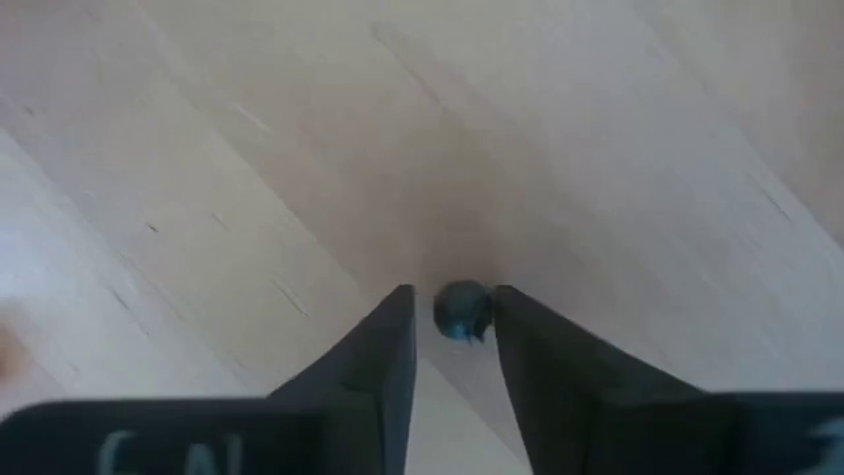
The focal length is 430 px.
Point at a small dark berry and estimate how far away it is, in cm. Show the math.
Pixel: (462, 310)
Opposite edges: (460, 341), (465, 279)
Apparent size = √((465 − 460)² + (341 − 279)²) = 62 px
Physical size ≈ 1.5 cm
Distance from the camera = focal length × physical size / apparent size = 430 × 1.5 / 62 = 10.4 cm
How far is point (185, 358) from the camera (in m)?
0.121
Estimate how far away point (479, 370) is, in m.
0.108
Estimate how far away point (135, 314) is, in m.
0.121
